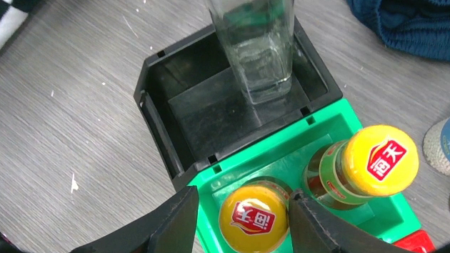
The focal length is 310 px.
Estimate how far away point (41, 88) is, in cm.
38.8
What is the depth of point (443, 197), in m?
0.31
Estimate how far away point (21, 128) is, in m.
0.38
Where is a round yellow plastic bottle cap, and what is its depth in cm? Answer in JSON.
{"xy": [380, 161], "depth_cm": 13.8}
